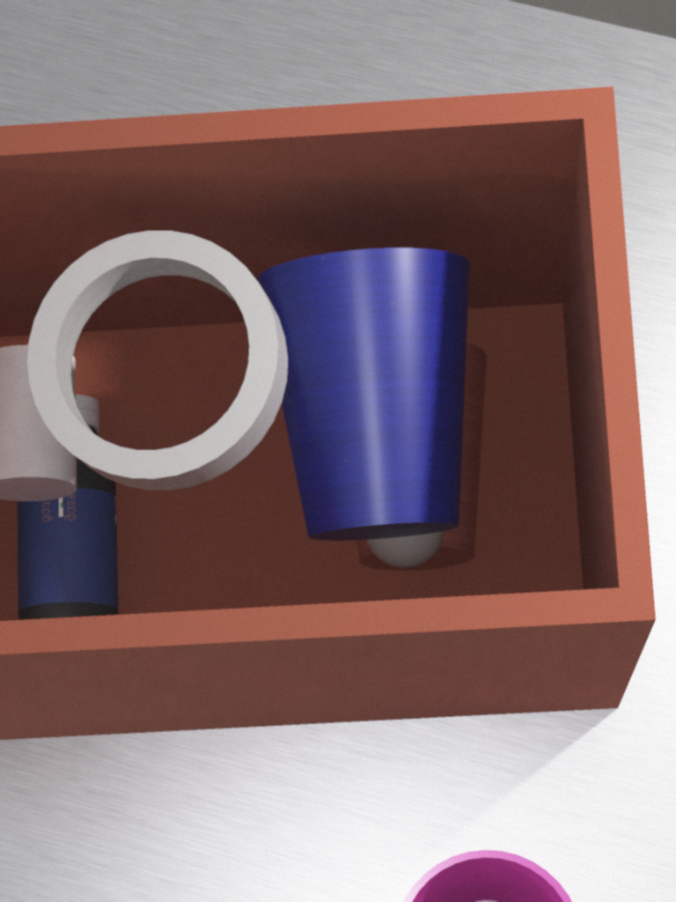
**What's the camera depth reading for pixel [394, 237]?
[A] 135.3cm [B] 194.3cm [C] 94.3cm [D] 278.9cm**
C

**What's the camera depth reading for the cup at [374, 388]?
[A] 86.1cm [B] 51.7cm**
A

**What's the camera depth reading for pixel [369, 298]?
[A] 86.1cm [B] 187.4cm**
A

